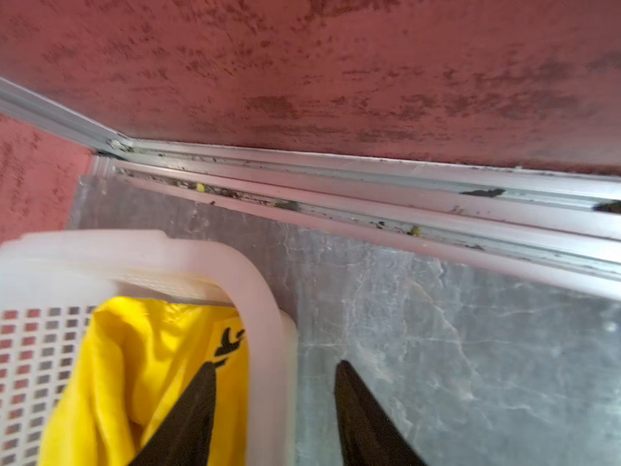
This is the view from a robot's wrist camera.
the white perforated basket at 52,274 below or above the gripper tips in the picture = above
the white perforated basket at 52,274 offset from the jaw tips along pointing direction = 0.11 meters
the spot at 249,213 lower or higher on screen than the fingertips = higher
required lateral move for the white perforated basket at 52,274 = left
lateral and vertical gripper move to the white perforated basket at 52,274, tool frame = left 0.17 meters / down 0.03 meters
